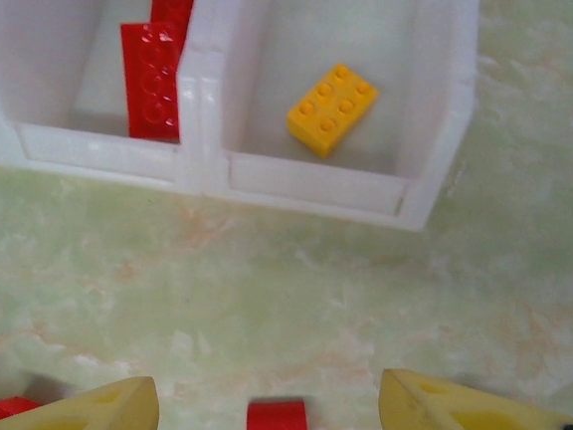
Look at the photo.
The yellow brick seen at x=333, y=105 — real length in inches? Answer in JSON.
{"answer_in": 2.0}
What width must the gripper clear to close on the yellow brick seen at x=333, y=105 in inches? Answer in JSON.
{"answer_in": 1.3}
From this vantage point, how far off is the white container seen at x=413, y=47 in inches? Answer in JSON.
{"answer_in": 9.8}
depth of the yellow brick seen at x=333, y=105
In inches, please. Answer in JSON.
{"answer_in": 9.0}
